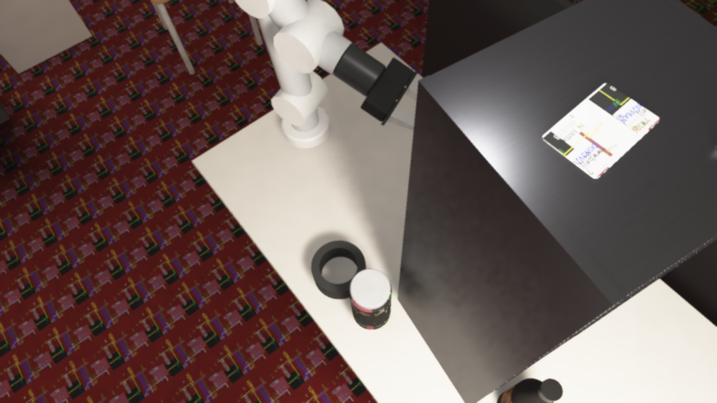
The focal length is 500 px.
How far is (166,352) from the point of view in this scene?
186.9 cm

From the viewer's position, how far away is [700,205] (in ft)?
1.217

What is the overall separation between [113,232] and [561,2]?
74.94 inches

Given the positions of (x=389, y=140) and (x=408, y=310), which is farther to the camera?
(x=389, y=140)

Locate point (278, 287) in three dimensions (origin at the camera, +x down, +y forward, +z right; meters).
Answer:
(0.341, 1.973, -0.316)

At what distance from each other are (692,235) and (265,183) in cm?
90.6

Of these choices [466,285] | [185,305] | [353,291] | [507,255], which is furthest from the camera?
[185,305]

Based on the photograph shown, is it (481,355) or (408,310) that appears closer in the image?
(481,355)

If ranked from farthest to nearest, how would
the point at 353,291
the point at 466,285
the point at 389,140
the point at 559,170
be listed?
the point at 389,140 → the point at 353,291 → the point at 466,285 → the point at 559,170

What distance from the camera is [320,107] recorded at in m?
1.195

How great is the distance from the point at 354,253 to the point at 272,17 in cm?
46.6

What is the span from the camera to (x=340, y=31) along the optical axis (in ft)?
2.903

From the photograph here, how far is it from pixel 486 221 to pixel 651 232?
0.133 meters

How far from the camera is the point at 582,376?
916 millimetres

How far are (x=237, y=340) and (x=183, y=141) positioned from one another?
99.0 centimetres

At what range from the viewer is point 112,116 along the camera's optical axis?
242.1 centimetres

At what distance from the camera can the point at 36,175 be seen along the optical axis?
7.458ft

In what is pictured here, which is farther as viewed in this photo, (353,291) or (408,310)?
(408,310)

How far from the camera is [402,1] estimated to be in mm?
2727

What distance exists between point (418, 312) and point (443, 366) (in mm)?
120

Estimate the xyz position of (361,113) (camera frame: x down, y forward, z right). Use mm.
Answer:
(-218, 1227, 7)

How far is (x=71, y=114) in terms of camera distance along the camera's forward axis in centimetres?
243.6

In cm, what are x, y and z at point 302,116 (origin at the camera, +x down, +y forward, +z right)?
(-18.2, 106.5, -11.9)
